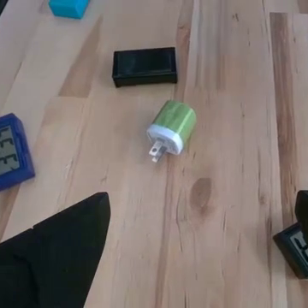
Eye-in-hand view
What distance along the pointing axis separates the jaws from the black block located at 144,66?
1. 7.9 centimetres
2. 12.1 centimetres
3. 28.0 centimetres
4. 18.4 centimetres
4
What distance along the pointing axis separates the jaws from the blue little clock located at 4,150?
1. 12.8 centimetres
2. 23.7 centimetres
1
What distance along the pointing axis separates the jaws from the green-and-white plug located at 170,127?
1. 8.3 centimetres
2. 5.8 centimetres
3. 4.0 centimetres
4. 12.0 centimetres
4
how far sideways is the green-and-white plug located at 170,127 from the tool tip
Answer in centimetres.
2.0 centimetres left.
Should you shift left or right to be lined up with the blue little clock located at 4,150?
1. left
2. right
1
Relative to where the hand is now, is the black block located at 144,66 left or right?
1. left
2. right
1
